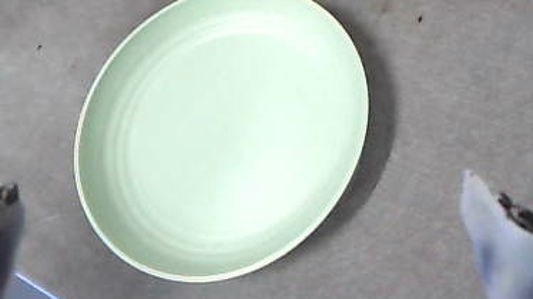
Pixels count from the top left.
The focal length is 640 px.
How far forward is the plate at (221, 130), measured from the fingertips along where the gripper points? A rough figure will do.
26 centimetres

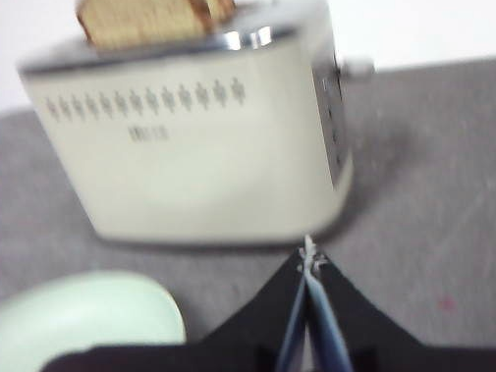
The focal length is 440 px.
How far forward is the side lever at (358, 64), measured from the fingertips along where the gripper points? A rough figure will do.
27 centimetres

